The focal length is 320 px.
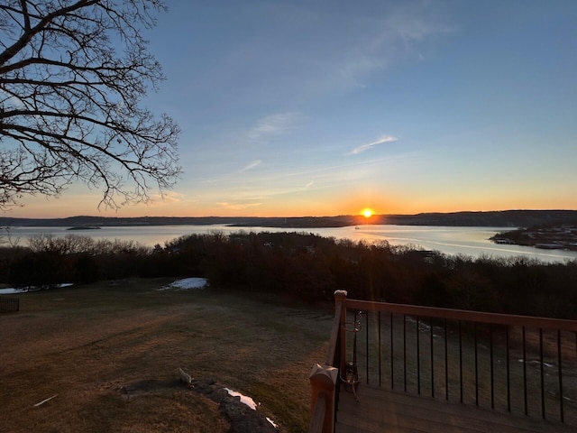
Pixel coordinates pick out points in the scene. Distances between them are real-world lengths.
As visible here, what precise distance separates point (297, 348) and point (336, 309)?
6.06m

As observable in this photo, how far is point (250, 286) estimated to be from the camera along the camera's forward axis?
20.6m

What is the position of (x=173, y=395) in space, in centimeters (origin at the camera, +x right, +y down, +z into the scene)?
(-145, 226, 401)

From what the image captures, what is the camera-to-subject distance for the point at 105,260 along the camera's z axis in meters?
28.2

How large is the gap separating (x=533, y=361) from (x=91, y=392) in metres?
14.3

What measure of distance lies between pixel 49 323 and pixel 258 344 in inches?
266

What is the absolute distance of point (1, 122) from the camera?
3.97 meters

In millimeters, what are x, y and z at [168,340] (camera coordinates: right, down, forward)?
(-2839, 2925, 7492)

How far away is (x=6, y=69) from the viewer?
3.87 m

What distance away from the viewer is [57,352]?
6.49 m

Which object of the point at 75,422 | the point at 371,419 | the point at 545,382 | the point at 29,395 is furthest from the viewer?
the point at 545,382

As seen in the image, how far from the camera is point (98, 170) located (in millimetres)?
4980

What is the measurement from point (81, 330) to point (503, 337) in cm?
1910

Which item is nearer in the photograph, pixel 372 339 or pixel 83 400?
pixel 83 400

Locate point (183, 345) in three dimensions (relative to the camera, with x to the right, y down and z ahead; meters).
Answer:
(-2.36, 2.88, 7.12)

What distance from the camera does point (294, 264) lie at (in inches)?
786

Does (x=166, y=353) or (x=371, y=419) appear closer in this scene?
(x=371, y=419)

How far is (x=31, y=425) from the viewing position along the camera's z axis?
341 centimetres

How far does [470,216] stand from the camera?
5444 centimetres

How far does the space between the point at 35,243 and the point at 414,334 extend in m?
31.4

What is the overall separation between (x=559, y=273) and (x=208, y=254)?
2428 centimetres

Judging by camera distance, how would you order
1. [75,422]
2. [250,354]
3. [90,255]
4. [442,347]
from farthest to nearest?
[90,255] → [442,347] → [250,354] → [75,422]

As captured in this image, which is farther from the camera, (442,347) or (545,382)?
(442,347)
